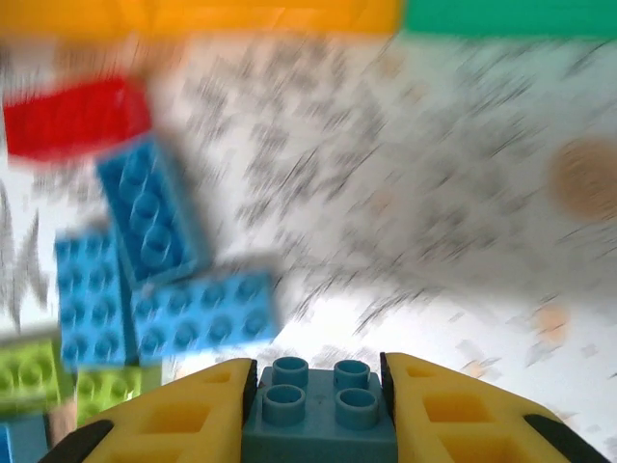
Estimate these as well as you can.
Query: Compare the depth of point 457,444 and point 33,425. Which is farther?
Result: point 33,425
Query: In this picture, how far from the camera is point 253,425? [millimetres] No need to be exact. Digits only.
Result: 73
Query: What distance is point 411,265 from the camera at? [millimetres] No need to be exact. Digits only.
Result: 177
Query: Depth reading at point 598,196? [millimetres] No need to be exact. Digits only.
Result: 169
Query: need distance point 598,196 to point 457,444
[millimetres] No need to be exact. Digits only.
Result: 162
